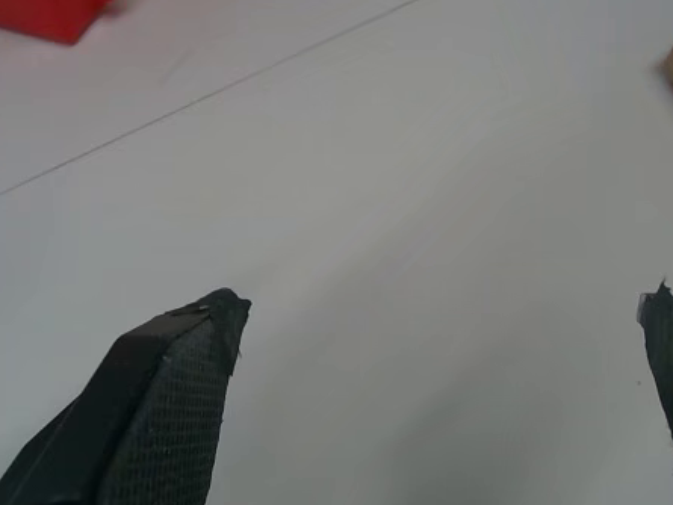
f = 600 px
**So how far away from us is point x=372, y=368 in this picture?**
16.6 cm

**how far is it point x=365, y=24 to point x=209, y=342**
20.5 cm

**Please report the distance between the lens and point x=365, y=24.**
25.9 cm

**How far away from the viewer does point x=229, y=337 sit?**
9.9 cm

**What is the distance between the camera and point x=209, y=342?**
8.9 cm

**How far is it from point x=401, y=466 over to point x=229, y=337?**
7.3 cm

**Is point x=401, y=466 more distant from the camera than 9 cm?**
yep

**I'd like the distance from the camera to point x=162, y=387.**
7.2 cm

